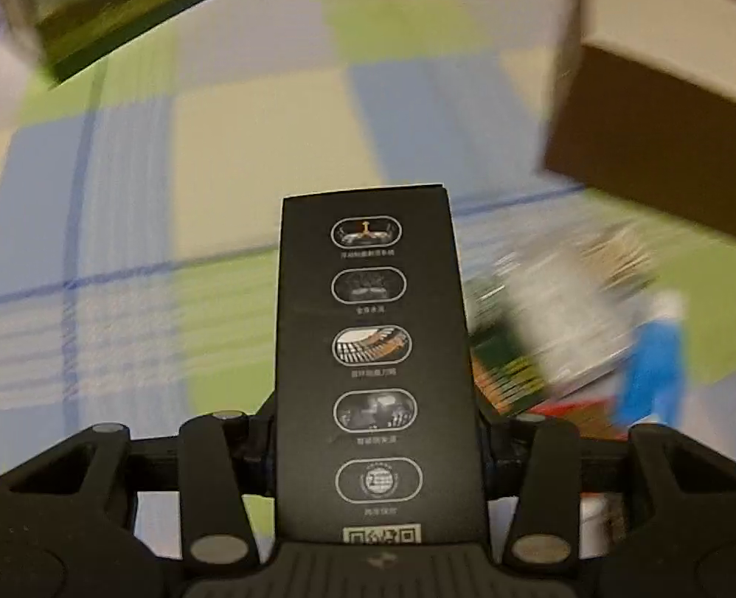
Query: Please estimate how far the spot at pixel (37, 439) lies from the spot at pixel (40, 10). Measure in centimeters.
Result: 33.0
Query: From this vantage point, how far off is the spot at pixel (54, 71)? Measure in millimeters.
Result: 395
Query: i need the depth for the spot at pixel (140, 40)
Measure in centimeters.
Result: 44.8
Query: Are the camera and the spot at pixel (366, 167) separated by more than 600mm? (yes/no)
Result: no
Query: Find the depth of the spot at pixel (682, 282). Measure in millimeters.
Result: 345
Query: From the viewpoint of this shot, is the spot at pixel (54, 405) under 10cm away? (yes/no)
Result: no
